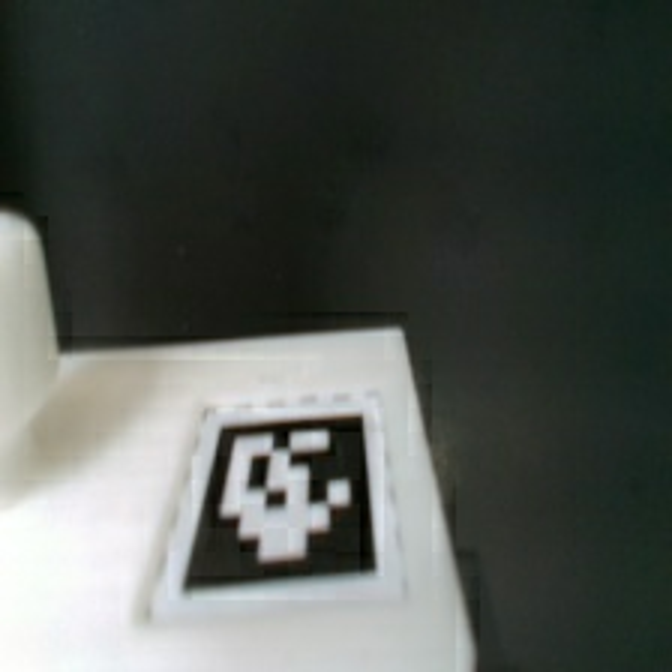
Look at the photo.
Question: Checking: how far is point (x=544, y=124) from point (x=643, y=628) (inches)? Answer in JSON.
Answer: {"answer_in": 4.1}

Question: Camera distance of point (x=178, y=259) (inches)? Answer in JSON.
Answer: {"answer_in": 4.9}

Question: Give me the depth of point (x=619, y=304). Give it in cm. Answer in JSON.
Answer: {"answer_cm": 12.9}

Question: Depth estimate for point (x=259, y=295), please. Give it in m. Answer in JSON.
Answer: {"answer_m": 0.126}

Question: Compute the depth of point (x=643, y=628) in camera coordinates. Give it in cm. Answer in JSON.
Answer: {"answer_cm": 15.6}

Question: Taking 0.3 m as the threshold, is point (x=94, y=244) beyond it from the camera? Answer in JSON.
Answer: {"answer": false}

